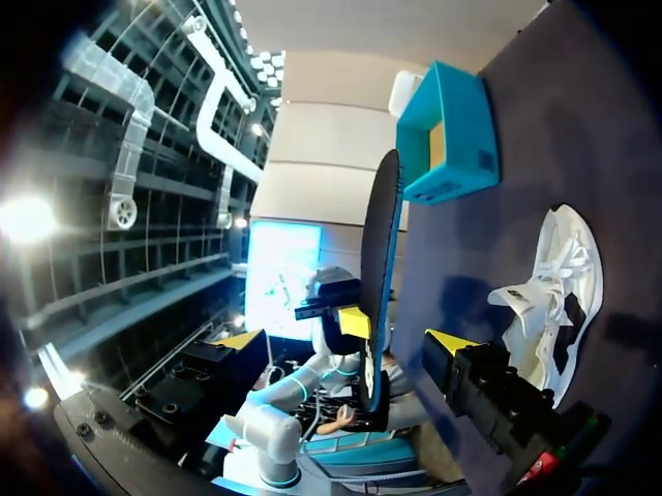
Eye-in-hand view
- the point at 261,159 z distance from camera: 19 ft.
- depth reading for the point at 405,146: 2 ft.
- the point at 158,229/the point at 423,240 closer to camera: The point at 423,240.
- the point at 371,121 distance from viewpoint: 7 ft.
